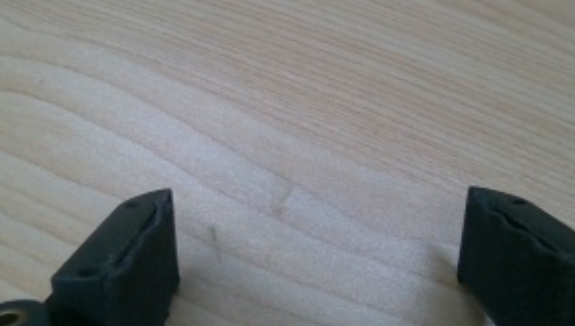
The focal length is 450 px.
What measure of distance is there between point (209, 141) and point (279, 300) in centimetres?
4.9

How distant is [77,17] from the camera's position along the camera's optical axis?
0.155 m

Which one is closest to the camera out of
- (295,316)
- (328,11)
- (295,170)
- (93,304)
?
(93,304)

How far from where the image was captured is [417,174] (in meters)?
0.122

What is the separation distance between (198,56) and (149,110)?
0.025 meters

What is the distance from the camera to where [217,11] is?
157 mm

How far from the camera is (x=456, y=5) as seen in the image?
0.522 feet

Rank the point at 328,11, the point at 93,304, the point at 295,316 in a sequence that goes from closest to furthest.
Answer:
the point at 93,304, the point at 295,316, the point at 328,11

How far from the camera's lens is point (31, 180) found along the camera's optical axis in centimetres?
12.0

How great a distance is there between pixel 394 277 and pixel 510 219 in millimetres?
37

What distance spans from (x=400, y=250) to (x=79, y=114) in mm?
99

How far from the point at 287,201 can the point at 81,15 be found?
10.1 centimetres

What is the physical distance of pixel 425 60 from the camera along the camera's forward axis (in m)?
0.145

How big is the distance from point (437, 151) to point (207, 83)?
0.233 feet

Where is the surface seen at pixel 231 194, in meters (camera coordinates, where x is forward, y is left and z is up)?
(0.118, 0.015, -0.009)

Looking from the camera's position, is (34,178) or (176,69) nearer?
(34,178)

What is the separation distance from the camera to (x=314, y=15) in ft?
0.511

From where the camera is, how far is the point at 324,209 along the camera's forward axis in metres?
0.116

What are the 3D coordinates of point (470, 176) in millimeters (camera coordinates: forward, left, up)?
(122, -50, -4)

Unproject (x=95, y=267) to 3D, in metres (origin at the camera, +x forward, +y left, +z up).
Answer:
(0.061, 0.027, -0.014)

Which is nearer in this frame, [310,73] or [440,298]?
[440,298]

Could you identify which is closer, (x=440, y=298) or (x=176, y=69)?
(x=440, y=298)

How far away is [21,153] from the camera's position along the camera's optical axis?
125 millimetres
